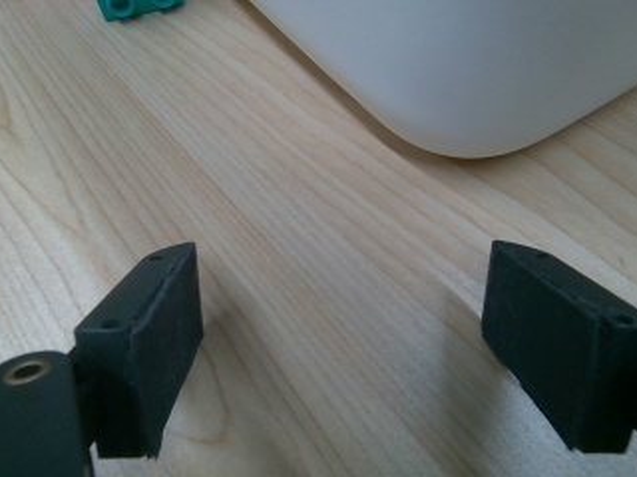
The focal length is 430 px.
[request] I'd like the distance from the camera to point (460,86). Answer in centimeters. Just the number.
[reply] 10.7
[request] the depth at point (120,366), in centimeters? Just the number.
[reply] 5.9
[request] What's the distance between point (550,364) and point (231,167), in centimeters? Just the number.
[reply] 9.7
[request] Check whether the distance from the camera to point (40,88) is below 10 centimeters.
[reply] no
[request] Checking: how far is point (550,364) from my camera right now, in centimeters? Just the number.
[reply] 7.1
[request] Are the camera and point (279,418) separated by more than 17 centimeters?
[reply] no
